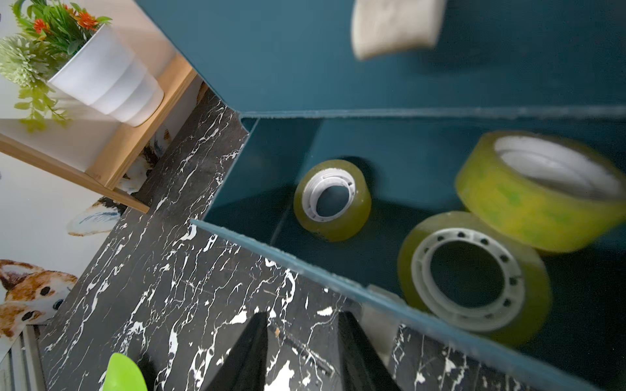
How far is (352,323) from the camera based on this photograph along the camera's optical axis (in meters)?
0.089

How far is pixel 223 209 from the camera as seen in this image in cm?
15.0

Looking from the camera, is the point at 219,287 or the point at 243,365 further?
the point at 219,287

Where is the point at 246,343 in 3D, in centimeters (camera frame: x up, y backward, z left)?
(-4.5, -7.2, 1.9)

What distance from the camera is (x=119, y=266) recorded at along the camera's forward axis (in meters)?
0.382

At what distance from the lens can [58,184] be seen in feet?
1.410

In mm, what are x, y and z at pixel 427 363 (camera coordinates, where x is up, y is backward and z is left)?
(-112, -159, -90)

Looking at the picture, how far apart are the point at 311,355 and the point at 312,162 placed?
0.522 ft

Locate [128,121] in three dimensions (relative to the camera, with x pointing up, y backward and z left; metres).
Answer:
(0.133, -0.405, 0.323)

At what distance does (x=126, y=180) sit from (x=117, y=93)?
211mm

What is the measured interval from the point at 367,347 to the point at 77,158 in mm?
601

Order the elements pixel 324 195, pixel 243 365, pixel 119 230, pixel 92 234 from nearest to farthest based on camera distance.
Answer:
pixel 243 365 < pixel 324 195 < pixel 119 230 < pixel 92 234

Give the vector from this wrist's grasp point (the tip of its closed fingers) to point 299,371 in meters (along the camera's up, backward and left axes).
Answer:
(-0.091, -0.097, 0.005)

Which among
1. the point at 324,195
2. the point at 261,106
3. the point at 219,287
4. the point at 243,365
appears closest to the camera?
the point at 243,365

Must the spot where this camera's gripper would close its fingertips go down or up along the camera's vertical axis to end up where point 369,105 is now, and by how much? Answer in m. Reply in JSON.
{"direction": "up", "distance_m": 0.083}

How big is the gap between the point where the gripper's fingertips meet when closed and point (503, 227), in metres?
0.098

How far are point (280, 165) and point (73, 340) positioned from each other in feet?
1.498

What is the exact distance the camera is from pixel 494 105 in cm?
6.1

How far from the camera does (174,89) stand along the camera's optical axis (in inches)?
16.98

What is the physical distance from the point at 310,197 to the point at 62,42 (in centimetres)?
46.2

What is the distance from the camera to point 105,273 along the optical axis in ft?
1.282

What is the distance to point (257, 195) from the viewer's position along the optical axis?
16.7 centimetres

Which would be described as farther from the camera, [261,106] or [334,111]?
[261,106]

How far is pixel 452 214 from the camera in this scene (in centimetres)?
11.8

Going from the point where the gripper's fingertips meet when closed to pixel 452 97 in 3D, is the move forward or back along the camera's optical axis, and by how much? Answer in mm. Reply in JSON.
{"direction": "back", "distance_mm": 31}

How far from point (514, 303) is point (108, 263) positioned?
1.804 feet
